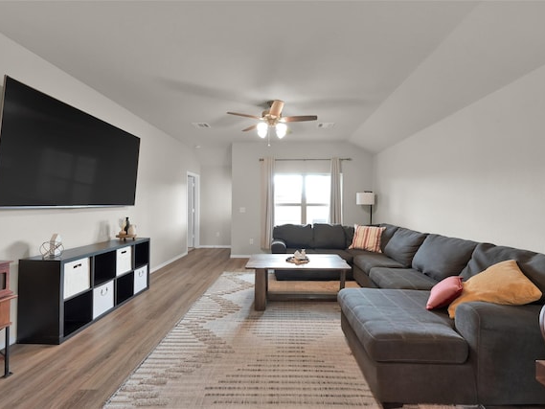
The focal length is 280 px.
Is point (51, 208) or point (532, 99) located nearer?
point (532, 99)

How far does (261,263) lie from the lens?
3403mm

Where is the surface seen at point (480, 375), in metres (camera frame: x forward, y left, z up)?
(1.59, -1.21, -1.00)

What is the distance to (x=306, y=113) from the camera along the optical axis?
14.0 feet

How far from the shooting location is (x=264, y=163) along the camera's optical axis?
6.22 m

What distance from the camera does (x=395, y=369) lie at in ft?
5.41

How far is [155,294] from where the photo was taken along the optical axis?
385cm

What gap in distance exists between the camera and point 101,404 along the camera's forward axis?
175 centimetres

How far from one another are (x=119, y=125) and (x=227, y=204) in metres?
4.05

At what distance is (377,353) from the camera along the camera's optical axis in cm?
165

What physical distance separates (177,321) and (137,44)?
8.73ft

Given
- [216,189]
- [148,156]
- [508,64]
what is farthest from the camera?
[216,189]

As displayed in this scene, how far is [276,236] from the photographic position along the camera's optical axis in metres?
5.20

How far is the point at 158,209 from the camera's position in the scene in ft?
16.9

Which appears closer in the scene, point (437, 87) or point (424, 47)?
point (424, 47)

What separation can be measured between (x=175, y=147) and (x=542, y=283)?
230 inches

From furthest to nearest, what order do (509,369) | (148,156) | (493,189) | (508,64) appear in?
(148,156) > (493,189) > (508,64) > (509,369)

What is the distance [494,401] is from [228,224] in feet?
21.9

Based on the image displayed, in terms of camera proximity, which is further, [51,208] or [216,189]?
[216,189]

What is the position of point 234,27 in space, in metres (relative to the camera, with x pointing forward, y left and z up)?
(2.18, 0.29, 1.37)

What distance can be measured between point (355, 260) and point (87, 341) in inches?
135

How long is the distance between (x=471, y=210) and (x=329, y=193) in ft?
11.1

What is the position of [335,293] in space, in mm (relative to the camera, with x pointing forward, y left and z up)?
(3758, -858, -1203)
